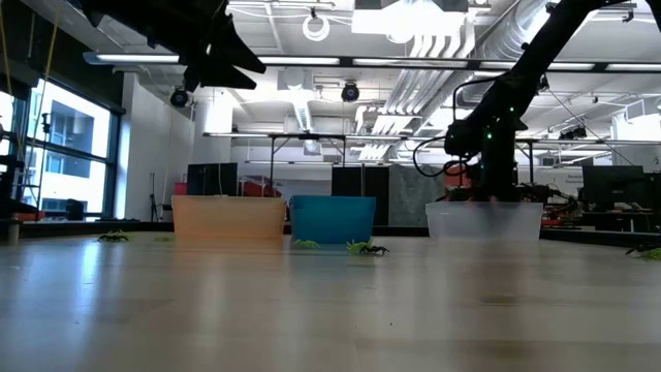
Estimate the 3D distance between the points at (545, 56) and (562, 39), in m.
0.03
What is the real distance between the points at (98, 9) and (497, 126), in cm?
62.6
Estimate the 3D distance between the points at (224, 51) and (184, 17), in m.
0.07
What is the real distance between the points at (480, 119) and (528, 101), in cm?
8.4
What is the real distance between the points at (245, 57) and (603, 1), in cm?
55.2
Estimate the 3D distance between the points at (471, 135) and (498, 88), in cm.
9.7
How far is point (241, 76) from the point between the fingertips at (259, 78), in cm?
3.3
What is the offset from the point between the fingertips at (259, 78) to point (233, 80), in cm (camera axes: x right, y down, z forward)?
-3.9, 0.1, 0.7
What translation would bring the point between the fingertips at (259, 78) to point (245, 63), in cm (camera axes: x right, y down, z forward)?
-1.0, -0.6, -4.2
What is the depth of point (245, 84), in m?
0.50
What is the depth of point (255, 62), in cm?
45.6
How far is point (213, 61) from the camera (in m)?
0.49
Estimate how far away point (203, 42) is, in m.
0.45
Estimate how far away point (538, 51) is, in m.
0.56
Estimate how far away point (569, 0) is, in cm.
52.1
